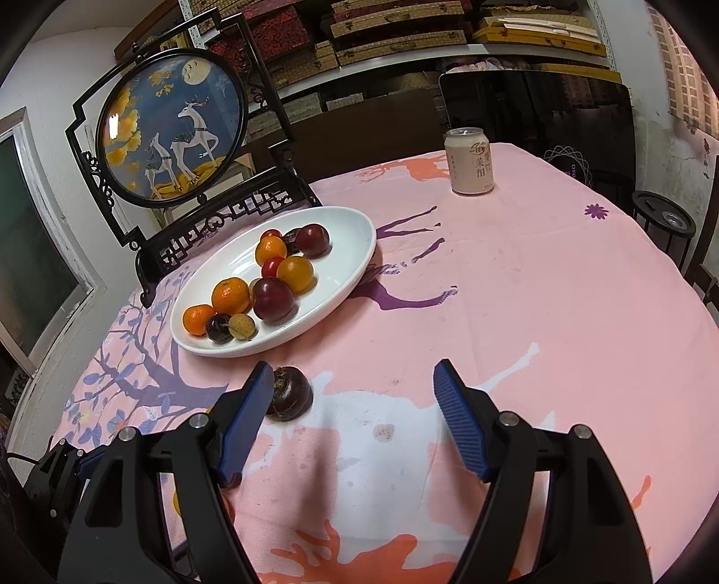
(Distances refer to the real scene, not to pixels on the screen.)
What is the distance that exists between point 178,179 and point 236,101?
0.572ft

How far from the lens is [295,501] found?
0.129m

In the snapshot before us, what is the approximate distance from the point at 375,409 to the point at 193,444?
12.6cm

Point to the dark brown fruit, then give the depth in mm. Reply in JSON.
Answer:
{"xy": [287, 393], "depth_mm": 172}

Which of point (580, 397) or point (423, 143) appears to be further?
point (423, 143)

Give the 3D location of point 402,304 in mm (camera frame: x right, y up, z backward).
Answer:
(39, -10, -231)

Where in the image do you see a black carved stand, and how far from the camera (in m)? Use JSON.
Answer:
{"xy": [170, 130], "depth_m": 0.342}

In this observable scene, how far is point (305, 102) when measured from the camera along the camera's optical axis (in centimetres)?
97.1

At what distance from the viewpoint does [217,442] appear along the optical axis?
0.066 meters

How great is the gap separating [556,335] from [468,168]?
257mm

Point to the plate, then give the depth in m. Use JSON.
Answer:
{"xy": [350, 282], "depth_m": 0.218}

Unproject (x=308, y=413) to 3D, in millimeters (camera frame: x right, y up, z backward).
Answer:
(-33, -85, -179)

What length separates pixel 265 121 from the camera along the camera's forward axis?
40.70 inches

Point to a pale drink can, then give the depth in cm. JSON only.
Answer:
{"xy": [468, 162], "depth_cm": 31.4}

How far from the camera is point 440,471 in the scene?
0.123 m

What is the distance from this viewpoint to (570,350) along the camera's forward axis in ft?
0.465

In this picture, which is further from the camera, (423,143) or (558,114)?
(558,114)

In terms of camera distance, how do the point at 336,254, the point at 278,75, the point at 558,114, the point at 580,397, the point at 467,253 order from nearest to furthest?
the point at 580,397
the point at 467,253
the point at 336,254
the point at 278,75
the point at 558,114

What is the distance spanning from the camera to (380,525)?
0.108m

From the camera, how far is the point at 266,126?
1.045 m
